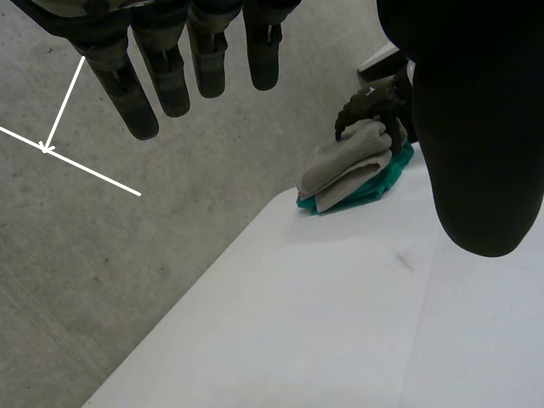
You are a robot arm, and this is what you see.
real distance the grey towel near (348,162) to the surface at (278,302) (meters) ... 0.271
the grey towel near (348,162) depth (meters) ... 0.590
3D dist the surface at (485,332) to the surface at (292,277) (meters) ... 0.295
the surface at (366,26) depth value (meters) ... 1.912
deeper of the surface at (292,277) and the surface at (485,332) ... surface at (292,277)
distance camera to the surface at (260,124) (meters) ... 1.064
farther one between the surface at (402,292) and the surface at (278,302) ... surface at (278,302)
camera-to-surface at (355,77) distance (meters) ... 1.649
